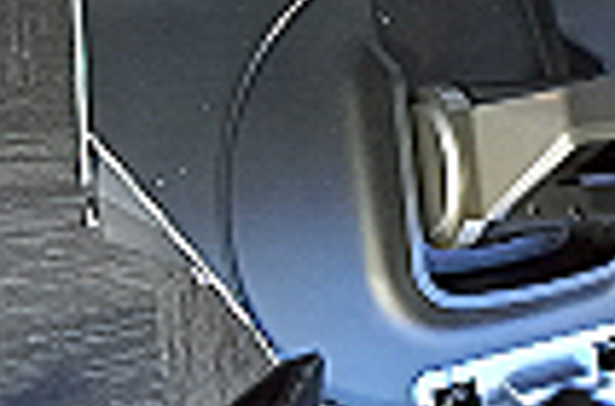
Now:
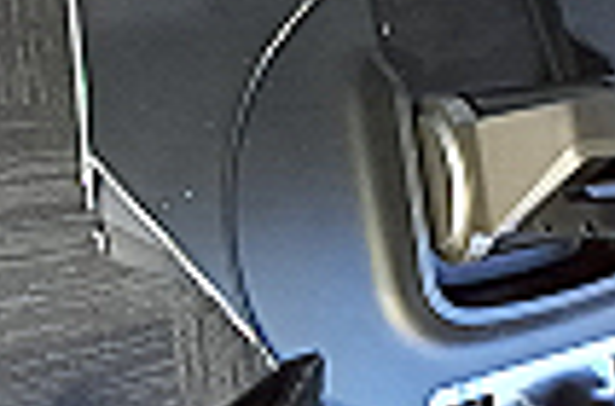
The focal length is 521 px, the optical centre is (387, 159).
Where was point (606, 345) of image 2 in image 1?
[592, 334]
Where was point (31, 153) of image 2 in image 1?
[21, 134]
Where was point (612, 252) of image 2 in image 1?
[596, 247]
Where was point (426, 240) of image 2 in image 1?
[419, 229]
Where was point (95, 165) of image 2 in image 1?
[93, 142]
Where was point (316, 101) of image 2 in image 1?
[314, 87]
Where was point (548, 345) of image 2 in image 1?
[531, 333]
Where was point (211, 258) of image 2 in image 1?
[205, 236]
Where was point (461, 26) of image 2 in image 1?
[457, 21]
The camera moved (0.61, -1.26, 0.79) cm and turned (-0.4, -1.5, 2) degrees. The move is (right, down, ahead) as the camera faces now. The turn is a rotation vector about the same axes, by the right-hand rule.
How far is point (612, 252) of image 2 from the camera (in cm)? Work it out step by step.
Match in image 1: (596, 247)
Lens distortion: small
Corrected for the turn = (596, 247) rotated by (0.4, 1.5, -2) degrees = (615, 237)
Disparity in y = 237 - 252 = -15 px
Pixels from centre = 237 - 159 = 78 px
Depth = (focal length * move down - pixels from centre * move ahead) / disparity = (521 * (-1.26) - 78 * 0.79) / (-15) = (-656.46 - 61.62) / (-15) = -718.08 / (-15) = 47.9 cm
